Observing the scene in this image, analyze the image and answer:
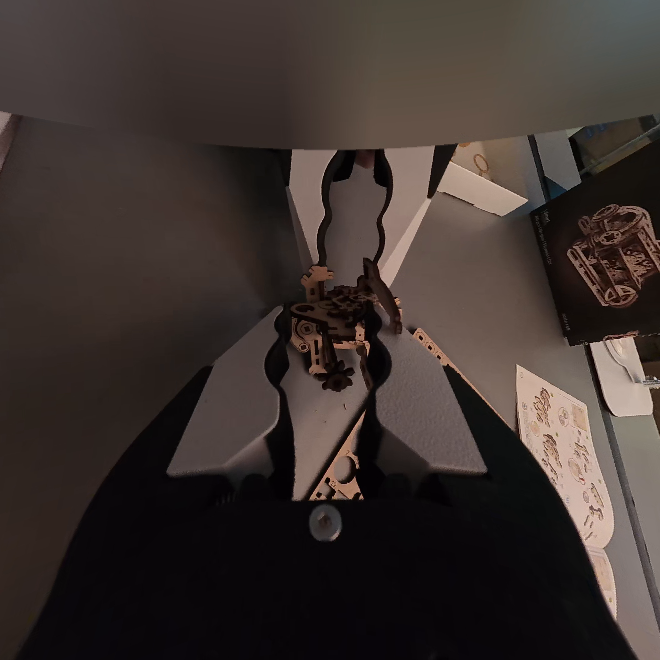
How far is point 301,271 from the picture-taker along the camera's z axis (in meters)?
0.201

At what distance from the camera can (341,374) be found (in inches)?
5.55

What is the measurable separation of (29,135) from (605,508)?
1.791 ft

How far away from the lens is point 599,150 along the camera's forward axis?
2625 millimetres

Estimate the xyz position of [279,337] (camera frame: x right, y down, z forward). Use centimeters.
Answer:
(-1.9, 0.3, 10.6)

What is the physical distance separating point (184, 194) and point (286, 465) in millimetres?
179

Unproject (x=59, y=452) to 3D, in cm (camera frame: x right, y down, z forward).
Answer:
(-11.8, 5.4, 12.1)

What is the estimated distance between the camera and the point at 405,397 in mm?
81

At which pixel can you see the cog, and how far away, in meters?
[336,380], 0.146 meters

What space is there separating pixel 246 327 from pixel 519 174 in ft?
1.280

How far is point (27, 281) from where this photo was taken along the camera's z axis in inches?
5.11

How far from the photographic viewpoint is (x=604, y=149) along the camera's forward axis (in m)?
2.594

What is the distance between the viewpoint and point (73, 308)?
13.5 centimetres

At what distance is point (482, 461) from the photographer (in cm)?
6.4

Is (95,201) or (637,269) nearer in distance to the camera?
(95,201)

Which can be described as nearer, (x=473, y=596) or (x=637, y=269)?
(x=473, y=596)

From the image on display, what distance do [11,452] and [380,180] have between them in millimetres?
221
